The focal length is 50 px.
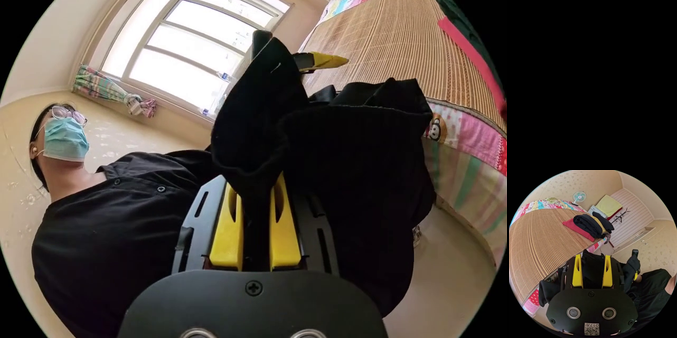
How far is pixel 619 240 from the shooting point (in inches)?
94.11

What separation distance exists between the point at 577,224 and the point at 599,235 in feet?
0.833

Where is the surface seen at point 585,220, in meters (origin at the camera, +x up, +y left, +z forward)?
(0.326, 0.081, 0.383)

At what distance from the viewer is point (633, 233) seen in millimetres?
1851

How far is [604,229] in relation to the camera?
0.625 metres

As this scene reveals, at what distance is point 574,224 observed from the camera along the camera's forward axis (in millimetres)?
405

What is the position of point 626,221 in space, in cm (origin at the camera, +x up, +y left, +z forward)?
(162.3, -154.1, 170.3)

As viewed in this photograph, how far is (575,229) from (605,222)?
0.435 metres

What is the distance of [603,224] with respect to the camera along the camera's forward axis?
1.962 feet

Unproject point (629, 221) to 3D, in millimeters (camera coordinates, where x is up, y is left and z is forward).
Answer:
(1615, -1706, 1614)

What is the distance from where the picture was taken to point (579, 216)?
35.9 centimetres

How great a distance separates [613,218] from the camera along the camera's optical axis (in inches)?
72.72

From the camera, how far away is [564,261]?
250mm

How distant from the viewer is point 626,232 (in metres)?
1.983
